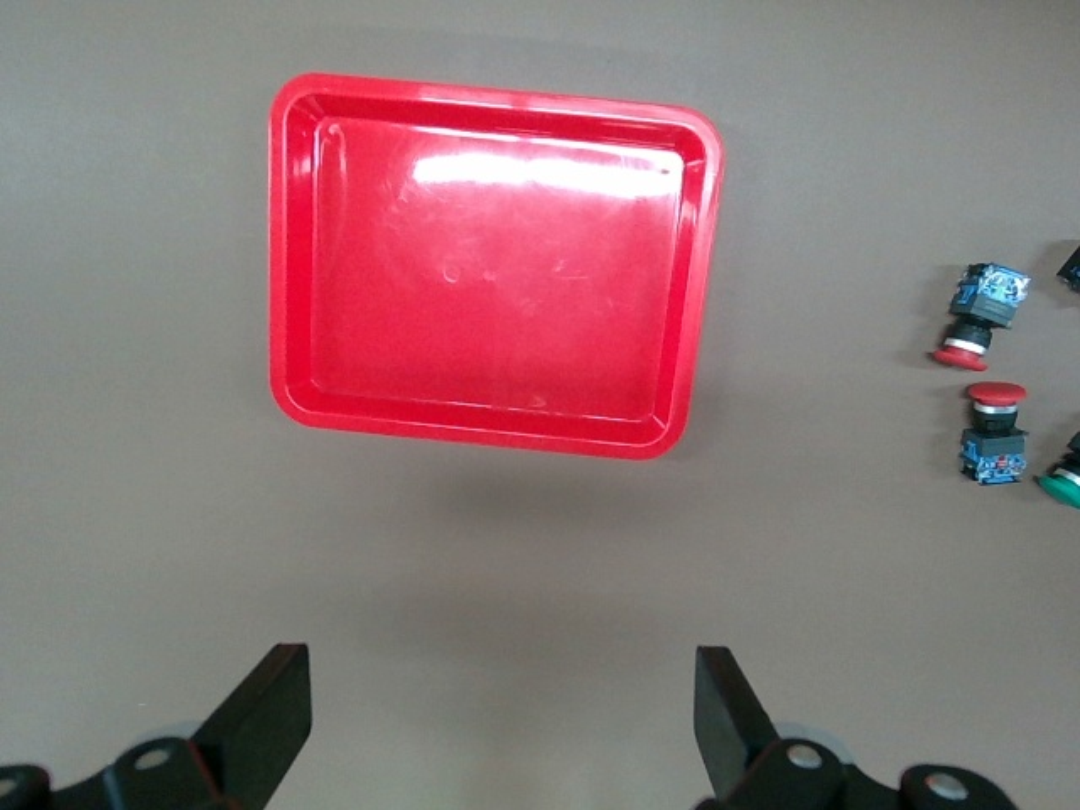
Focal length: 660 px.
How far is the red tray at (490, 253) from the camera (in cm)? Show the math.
True span ≈ 32.7 cm
Edges: (270, 246), (703, 287)
Span in pixels = √((703 - 270)² + (287 - 246)²) = 435 px
Depth = focal length · true span / span in pixels = 660 · 32.7 / 435 = 49.6 cm
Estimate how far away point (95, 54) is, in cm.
49.1
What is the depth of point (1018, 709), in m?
0.595
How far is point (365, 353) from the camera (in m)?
0.536
